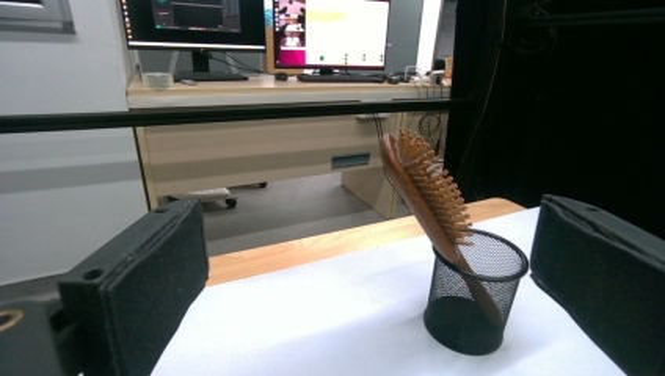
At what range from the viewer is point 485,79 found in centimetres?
143.0

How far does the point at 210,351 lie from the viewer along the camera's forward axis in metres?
0.330

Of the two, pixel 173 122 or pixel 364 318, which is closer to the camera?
pixel 364 318

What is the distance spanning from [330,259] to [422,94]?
4.684ft

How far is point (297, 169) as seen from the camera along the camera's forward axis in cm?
159.8

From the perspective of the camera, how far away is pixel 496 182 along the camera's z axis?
5.363ft

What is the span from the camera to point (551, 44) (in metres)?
1.363

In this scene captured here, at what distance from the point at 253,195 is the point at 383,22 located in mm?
1252

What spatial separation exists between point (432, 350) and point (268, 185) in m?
2.033

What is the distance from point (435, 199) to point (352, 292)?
193 millimetres

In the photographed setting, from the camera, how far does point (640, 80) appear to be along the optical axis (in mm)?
1115

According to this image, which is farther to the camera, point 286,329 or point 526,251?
point 526,251

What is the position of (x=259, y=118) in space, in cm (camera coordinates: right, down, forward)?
(-23.2, -22.2, 109.2)

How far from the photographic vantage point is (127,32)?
1436 mm

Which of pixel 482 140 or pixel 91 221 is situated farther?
pixel 482 140

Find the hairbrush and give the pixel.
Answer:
(427, 188)

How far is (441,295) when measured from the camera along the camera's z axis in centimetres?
33.8

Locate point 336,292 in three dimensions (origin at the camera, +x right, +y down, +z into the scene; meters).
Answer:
(0.006, 0.130, 0.421)
